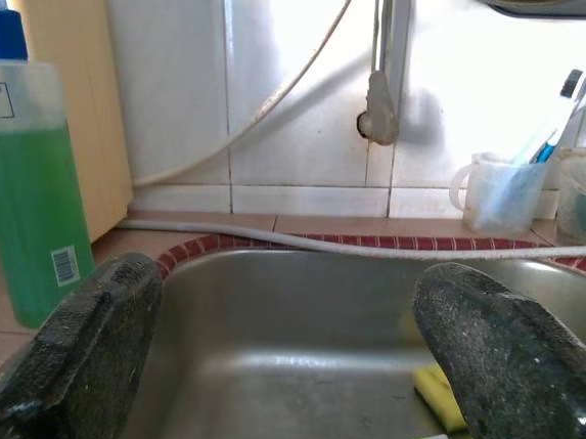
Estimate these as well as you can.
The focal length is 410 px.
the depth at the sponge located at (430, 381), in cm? Depth: 42.2 centimetres.
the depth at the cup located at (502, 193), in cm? Depth: 41.4 centimetres.
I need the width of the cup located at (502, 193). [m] Best guess: 0.090 metres.
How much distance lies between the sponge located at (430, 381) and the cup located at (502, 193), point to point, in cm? Around 20.4 centimetres, point to point.
